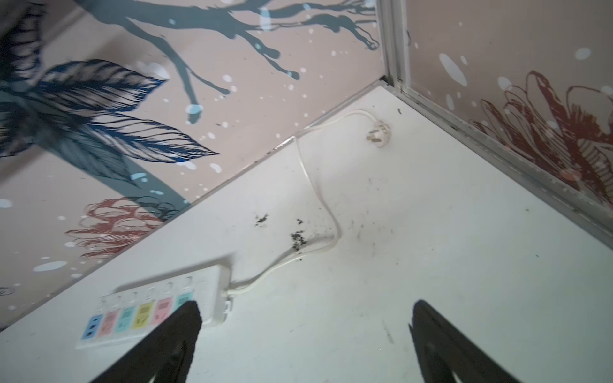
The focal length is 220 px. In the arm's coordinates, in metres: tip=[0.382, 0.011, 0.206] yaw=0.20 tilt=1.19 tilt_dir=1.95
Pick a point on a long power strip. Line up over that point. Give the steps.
Long power strip: at (128, 313)
Where the gripper would land: (378, 347)
Error right in the picture ~ -0.394 m
Error up in the picture ~ 0.058 m
Picture right, in the arm's axes = (cos(yaw), sin(yaw)) = (cos(0.20), sin(0.20)) = (0.980, 0.199)
Picture up, in the arm's axes = (-sin(yaw), cos(yaw)) = (-0.199, 0.980)
Move = error right * picture right + error up * picture up = -0.394 * (0.980, 0.199) + 0.058 * (-0.199, 0.980) = (-0.398, -0.022) m
Goal = tip + move = (0.382, 0.011) + (-0.398, -0.022) = (-0.016, -0.011) m
Length of the move = sqrt((-0.398)**2 + (-0.022)**2) = 0.399 m
Lined up to begin with (within 0.02 m)? 0.399 >= 0.02, so no
